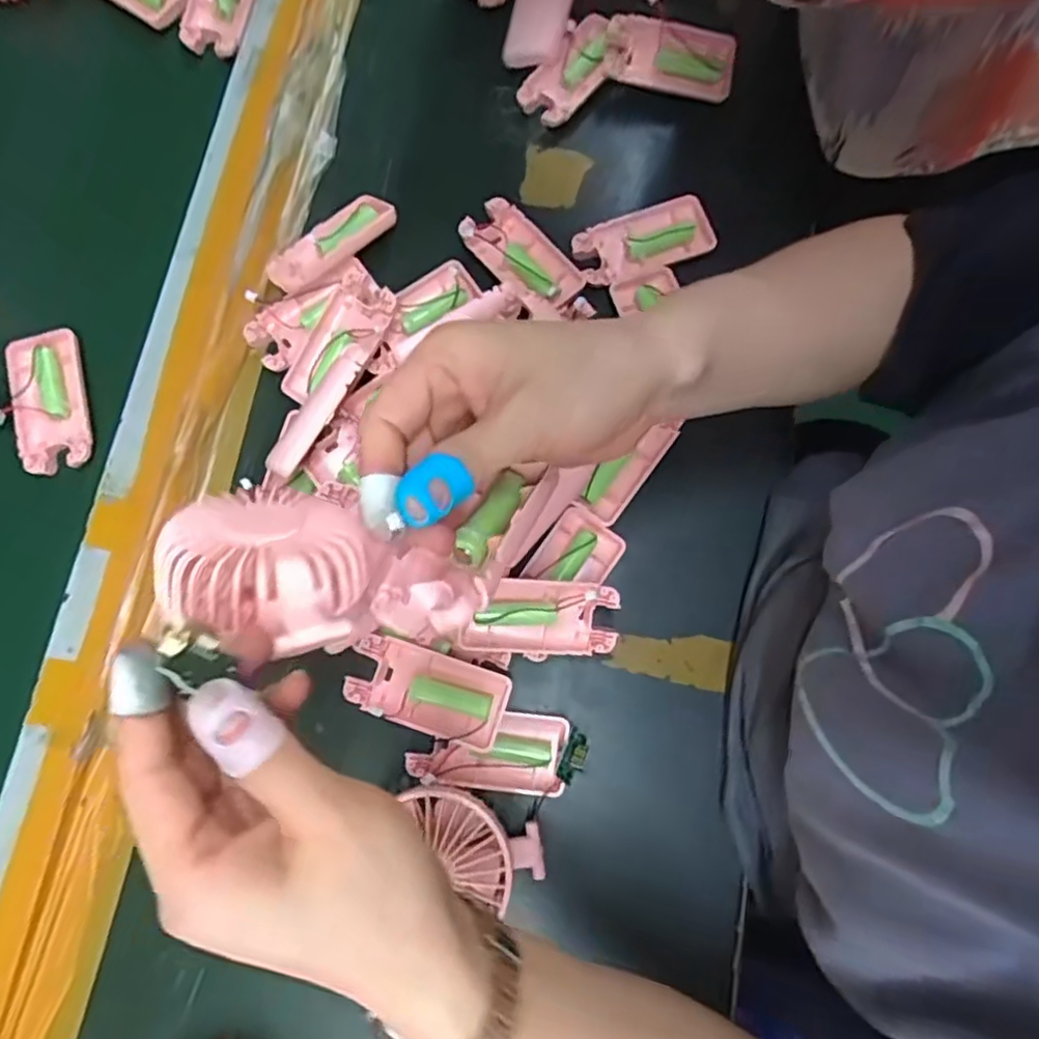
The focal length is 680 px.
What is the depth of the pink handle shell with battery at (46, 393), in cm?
44.4
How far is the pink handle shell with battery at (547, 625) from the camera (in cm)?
41.4
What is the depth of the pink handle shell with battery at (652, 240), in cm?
48.0
